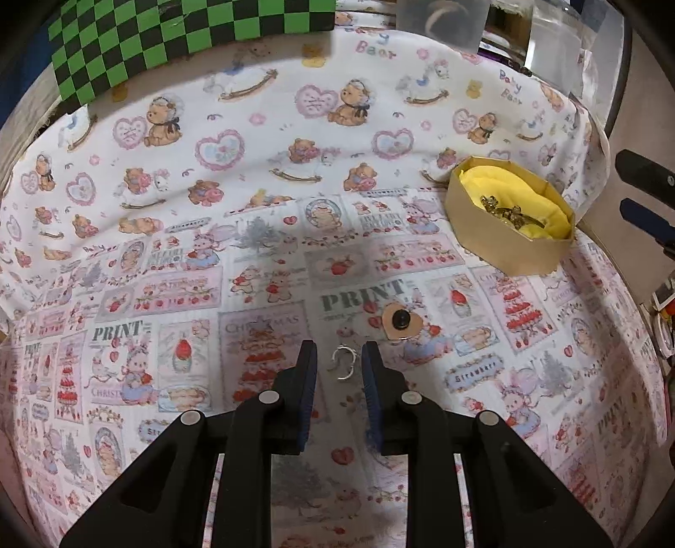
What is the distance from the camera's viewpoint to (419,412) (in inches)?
2.71

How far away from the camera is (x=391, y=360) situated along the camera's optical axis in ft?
0.446

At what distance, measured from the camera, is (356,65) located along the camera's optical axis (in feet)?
0.418

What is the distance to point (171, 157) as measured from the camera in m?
0.144

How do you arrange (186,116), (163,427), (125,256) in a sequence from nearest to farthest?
1. (163,427)
2. (186,116)
3. (125,256)

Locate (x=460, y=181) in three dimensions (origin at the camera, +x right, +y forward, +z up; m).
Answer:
(0.100, 0.179, 0.079)

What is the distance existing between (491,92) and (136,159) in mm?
288

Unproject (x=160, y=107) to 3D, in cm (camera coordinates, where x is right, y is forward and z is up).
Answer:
(-11.4, 11.1, 11.4)

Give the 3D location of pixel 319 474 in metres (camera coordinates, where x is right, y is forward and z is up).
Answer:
(-0.008, 0.099, -0.092)

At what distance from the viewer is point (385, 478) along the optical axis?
9.7cm

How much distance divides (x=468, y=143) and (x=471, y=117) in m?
0.028

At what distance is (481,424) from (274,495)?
0.100 meters

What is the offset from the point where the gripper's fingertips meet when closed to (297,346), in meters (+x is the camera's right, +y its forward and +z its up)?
(-0.021, 0.010, -0.002)

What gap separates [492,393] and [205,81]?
257mm

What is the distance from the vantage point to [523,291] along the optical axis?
16.3 centimetres

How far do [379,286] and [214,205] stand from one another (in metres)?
0.149

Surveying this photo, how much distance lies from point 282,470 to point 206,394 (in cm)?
5.7

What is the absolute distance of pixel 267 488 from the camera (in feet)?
0.151

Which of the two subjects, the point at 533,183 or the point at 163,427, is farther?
the point at 533,183

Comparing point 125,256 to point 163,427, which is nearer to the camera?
point 163,427

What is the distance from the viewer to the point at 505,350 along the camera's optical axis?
136 millimetres

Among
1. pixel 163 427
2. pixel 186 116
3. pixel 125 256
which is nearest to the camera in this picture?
pixel 163 427

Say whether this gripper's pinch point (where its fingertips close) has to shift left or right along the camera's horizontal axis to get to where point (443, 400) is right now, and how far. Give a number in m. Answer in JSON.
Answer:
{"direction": "right", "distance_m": 0.058}

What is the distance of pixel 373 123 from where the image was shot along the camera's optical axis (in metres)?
0.168

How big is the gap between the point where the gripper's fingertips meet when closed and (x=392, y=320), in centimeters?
4.1

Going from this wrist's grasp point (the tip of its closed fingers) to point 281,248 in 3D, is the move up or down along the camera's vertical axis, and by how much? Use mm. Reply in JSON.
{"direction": "up", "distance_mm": 58}

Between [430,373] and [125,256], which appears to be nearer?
[430,373]
